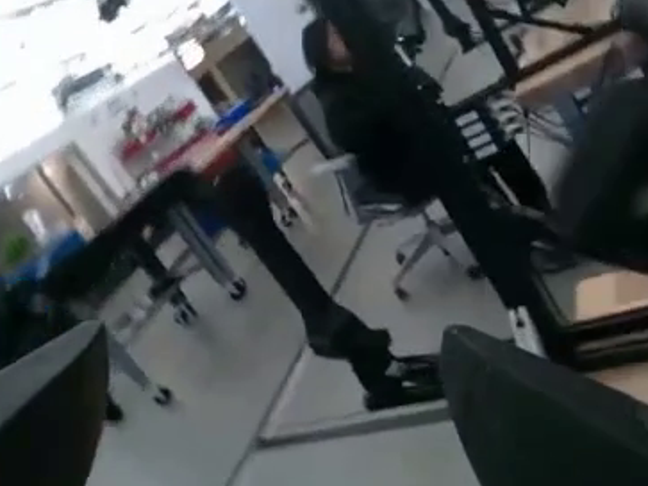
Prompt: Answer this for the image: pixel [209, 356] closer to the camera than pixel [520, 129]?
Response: No.

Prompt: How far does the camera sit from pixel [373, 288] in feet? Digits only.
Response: 10.7

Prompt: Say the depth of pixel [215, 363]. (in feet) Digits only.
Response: 12.0

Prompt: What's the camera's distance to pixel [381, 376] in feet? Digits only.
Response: 2.8

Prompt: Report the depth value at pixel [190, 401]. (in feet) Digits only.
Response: 11.1

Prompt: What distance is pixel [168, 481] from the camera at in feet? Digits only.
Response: 9.0

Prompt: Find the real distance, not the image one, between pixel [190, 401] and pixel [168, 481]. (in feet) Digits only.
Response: 2.2

